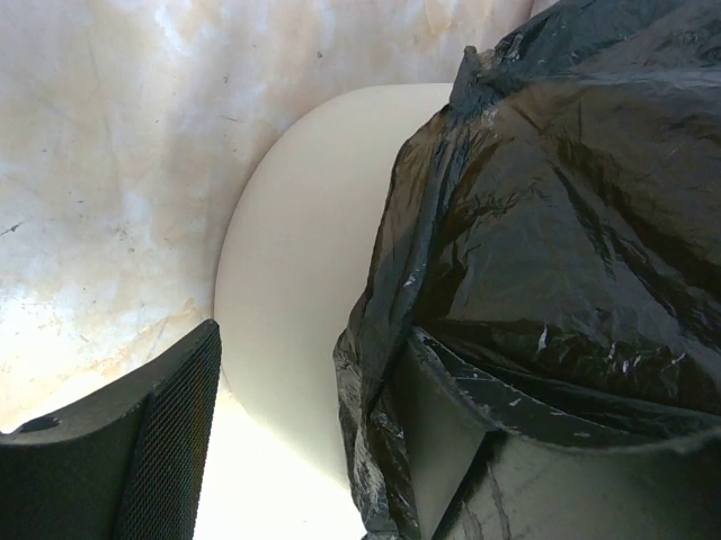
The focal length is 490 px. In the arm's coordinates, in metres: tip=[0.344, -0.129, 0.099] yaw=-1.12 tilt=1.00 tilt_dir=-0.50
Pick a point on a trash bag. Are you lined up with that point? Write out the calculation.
Trash bag: pixel (576, 248)
Going straight down, the gripper lands at: (307, 333)
Error right in the picture ≈ 0.019 m
Error up in the picture ≈ 0.035 m
Picture right, in the arm's axes = (cos(yaw), sin(yaw)) = (cos(-1.12), sin(-1.12)) = (0.436, -0.900)
Picture up, in the arm's axes = (-sin(yaw), cos(yaw)) = (0.900, 0.436)
Move = error right × picture right + error up × picture up = 0.019 × (0.436, -0.900) + 0.035 × (0.900, 0.436) = (0.040, -0.002) m
Goal = tip + move = (0.344, -0.129) + (0.040, -0.002) = (0.384, -0.131) m
Distance to move = √(0.040² + (-0.002)²) = 0.040 m
Lined up (within 0.02 m)? 0.040 ≥ 0.02, so no
